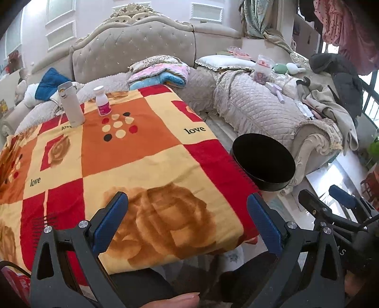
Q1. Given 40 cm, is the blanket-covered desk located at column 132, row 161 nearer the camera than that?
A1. Yes

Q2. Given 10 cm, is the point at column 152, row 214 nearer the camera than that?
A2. No

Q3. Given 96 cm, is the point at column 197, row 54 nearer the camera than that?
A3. No

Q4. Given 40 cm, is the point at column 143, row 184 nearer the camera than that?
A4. Yes

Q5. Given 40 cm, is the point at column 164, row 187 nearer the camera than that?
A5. Yes

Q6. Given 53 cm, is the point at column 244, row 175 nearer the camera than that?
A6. Yes

